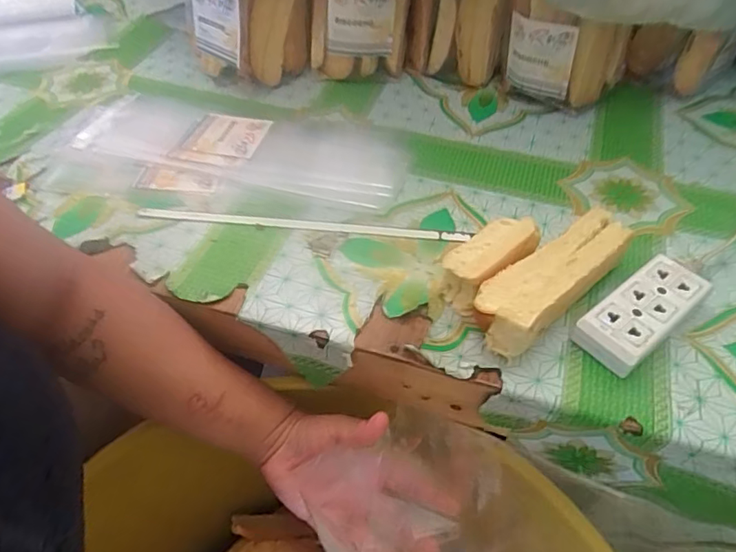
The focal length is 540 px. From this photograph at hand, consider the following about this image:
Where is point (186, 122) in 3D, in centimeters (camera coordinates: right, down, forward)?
(-18.4, -15.5, 54.2)

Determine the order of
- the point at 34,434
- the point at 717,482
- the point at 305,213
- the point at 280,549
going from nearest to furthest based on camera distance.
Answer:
the point at 34,434 → the point at 717,482 → the point at 305,213 → the point at 280,549

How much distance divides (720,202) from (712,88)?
0.625 feet

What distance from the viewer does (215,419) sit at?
38.3 cm

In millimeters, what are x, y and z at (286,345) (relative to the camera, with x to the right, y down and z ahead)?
(-59, 50, 388)

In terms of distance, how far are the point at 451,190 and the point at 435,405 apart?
0.651ft

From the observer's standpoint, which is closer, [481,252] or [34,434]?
[34,434]

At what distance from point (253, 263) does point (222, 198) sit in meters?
0.087

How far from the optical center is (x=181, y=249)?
429 mm

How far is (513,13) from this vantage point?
513mm

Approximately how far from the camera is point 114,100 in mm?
573

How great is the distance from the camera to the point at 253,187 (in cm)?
48.4

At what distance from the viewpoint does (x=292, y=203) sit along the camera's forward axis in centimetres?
46.9

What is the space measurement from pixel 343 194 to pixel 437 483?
0.820ft

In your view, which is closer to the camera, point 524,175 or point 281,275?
point 281,275

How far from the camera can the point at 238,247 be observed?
1.416ft

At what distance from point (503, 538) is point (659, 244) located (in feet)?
0.860

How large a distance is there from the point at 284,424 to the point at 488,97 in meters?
0.409

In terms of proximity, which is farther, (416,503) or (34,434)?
(416,503)

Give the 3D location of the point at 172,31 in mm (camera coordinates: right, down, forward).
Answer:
(-239, -299, 652)

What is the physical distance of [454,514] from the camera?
0.387m

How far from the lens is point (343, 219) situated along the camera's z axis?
45.5 cm

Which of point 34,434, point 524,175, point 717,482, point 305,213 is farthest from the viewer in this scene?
point 524,175
